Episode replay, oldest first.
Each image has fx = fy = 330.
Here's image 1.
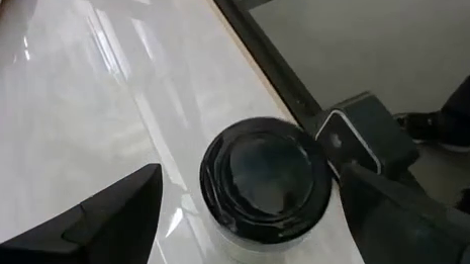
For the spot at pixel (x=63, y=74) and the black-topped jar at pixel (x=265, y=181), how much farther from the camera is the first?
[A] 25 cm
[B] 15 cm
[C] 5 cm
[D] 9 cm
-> B
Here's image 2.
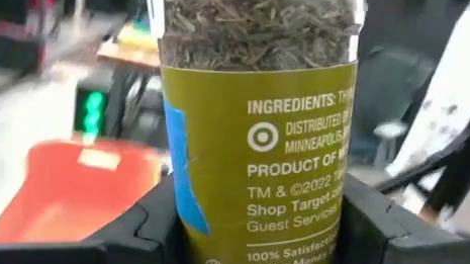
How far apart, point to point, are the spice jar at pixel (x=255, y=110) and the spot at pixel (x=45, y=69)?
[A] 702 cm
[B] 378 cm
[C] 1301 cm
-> B
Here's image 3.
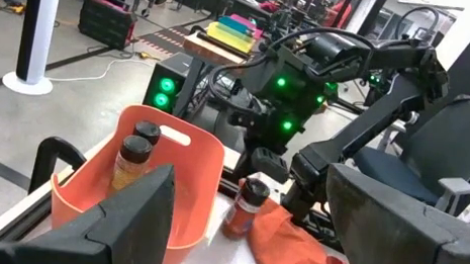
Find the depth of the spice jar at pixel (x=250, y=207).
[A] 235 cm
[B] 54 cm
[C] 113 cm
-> B
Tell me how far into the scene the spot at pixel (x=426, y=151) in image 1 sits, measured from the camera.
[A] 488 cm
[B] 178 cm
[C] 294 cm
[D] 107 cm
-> D
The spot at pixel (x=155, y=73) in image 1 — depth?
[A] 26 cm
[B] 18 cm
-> A
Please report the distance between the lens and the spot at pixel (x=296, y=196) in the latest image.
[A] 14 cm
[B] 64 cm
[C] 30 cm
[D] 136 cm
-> B
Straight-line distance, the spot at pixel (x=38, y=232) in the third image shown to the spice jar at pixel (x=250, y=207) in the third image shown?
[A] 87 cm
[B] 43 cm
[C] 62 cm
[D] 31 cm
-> D
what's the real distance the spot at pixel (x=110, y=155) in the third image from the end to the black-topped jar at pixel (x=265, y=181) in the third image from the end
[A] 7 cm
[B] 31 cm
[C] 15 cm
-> C
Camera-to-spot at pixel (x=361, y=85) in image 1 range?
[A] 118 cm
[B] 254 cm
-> A
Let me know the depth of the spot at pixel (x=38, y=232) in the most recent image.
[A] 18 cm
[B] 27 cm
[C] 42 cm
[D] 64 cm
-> C
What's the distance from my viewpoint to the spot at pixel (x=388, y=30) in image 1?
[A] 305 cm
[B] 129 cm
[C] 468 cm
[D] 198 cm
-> B
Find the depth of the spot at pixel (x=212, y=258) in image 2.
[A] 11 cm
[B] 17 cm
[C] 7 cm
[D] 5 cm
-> C
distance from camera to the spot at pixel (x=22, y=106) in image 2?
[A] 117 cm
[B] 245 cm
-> B
